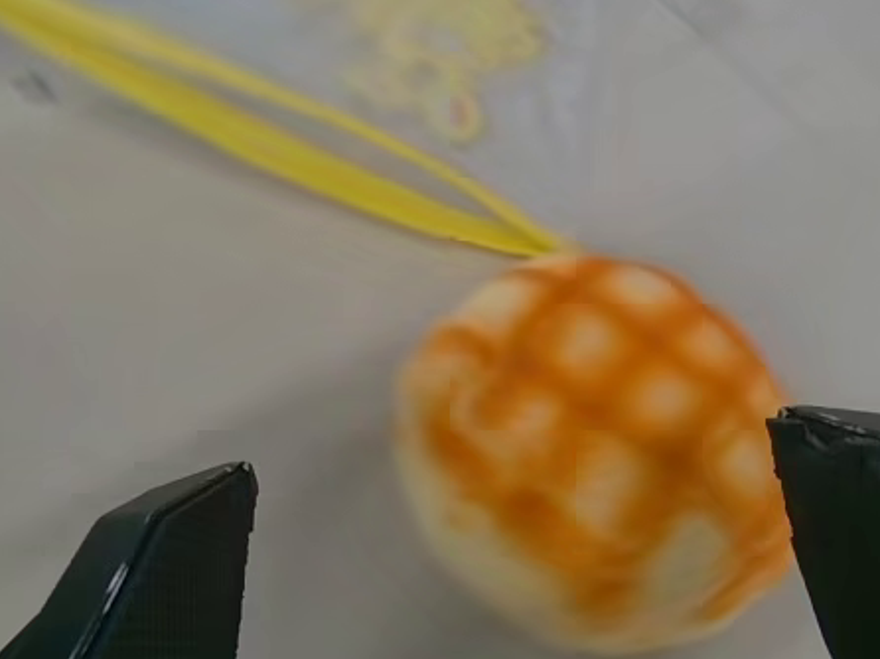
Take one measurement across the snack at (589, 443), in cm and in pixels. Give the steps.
Real size ≈ 8.2 cm
Edges: (579, 252), (601, 654)
Size in the image = sqrt((601 - 579)^2 + (654 - 252)^2) = 403 px
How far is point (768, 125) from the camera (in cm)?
25.3
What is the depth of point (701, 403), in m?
0.148
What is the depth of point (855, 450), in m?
0.078
